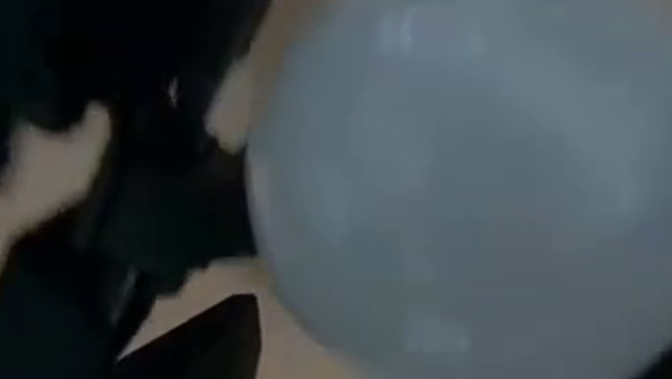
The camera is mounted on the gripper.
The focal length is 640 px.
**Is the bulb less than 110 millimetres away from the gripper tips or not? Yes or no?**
Yes

